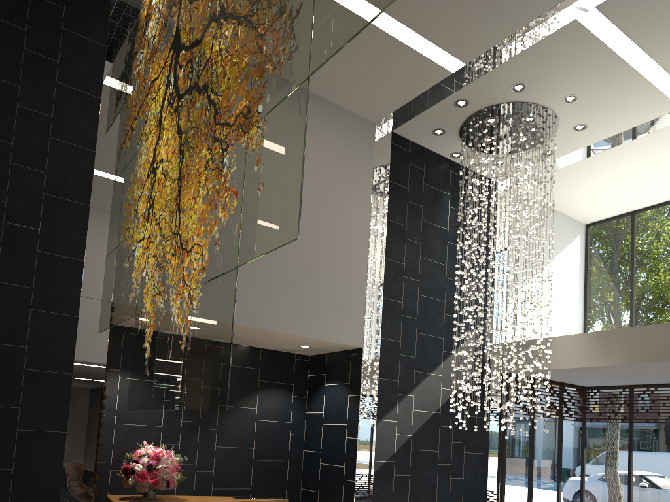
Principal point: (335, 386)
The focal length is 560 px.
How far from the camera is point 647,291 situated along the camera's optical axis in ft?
32.0

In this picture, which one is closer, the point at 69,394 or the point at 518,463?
the point at 69,394

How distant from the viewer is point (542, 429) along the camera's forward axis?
974 cm

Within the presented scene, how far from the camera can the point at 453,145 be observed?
8246 millimetres

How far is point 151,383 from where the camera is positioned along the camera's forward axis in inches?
116

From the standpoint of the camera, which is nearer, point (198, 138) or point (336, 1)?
point (336, 1)

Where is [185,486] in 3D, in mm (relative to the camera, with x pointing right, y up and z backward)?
(-1946, -1306, -7342)

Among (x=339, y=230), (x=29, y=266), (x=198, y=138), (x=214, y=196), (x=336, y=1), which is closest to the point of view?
(x=336, y=1)

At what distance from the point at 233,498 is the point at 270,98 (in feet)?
18.6

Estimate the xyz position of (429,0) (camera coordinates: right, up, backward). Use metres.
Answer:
(0.93, 3.82, -5.57)

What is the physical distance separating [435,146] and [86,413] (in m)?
6.12

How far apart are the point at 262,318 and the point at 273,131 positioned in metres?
4.59

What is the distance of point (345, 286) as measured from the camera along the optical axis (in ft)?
24.2

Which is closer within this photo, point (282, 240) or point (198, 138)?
point (282, 240)

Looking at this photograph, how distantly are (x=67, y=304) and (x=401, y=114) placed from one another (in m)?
4.96

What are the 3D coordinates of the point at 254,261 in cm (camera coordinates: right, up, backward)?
(-95, 147, -660)

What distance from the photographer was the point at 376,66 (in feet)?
21.7

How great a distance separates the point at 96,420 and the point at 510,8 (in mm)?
5785

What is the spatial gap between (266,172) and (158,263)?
3.97 feet

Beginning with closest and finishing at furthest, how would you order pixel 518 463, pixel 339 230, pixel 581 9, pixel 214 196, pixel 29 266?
1. pixel 214 196
2. pixel 29 266
3. pixel 581 9
4. pixel 339 230
5. pixel 518 463

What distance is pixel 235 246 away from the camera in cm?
226

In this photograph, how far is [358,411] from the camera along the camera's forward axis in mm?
7443

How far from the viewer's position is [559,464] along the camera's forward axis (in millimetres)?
9920
